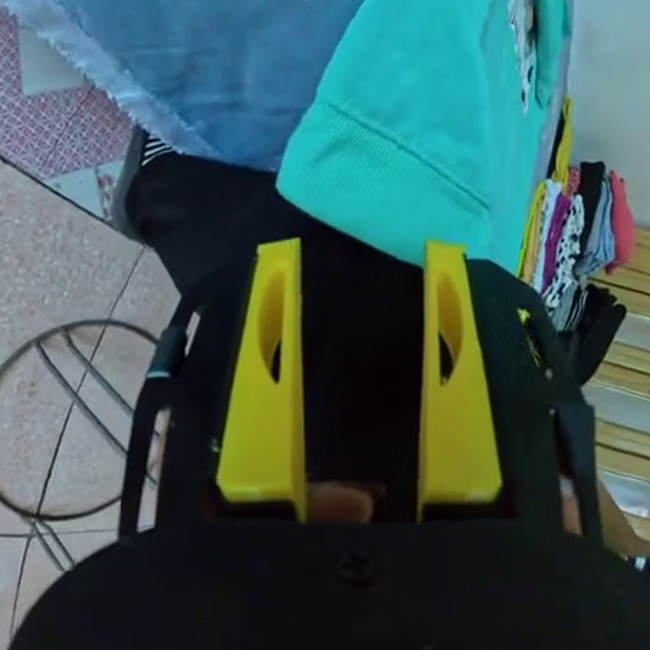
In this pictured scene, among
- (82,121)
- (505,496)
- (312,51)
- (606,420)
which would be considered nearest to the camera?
(505,496)

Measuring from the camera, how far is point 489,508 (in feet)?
0.21

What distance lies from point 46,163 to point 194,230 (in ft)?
1.24

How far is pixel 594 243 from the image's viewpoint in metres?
1.46

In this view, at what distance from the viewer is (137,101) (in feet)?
1.36

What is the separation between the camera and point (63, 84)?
20.91 inches

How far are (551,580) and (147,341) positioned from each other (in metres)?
0.97

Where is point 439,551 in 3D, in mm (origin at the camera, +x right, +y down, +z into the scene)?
(16, 33, 53)

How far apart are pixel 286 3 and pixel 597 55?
151.9 cm

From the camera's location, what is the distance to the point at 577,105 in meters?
1.32

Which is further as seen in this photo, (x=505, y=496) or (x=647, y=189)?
(x=647, y=189)

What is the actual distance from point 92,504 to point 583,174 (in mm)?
2177

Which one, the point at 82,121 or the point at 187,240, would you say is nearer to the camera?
the point at 187,240

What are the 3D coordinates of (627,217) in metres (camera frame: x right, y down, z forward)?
(1.319, -0.425, 1.404)

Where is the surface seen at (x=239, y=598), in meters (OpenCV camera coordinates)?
(-0.012, 0.039, 0.050)

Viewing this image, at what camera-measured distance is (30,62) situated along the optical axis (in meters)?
0.47

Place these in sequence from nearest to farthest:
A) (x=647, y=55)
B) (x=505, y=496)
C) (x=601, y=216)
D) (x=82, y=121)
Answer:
1. (x=505, y=496)
2. (x=82, y=121)
3. (x=647, y=55)
4. (x=601, y=216)

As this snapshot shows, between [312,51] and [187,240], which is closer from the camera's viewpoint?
[312,51]

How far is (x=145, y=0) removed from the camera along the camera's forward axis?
220 millimetres

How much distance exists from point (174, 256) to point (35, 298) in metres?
0.39

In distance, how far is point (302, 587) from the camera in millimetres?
51

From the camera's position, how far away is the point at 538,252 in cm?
90.1

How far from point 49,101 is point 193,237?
1.345 feet
